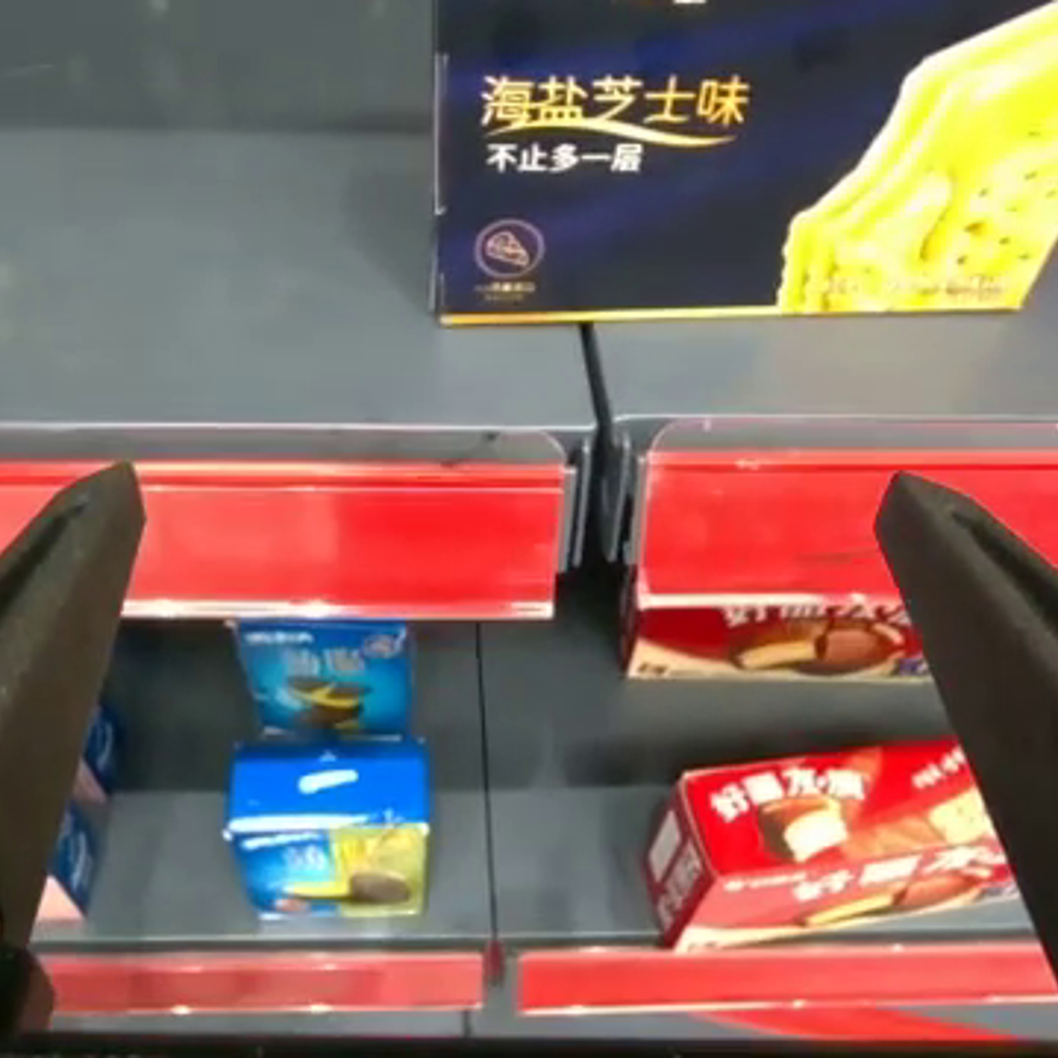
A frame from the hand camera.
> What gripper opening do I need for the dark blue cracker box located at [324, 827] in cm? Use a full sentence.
A grasp on the dark blue cracker box located at [324, 827] requires a jaw opening of about 9.4 cm.
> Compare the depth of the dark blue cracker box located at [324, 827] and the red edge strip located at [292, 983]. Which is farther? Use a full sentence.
Seen from the camera, of the dark blue cracker box located at [324, 827] and the red edge strip located at [292, 983] the further one is the red edge strip.
